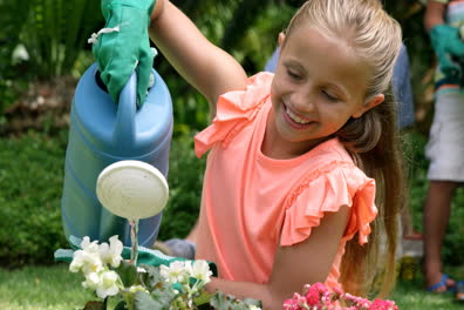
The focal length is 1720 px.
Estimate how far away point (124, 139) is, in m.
2.377
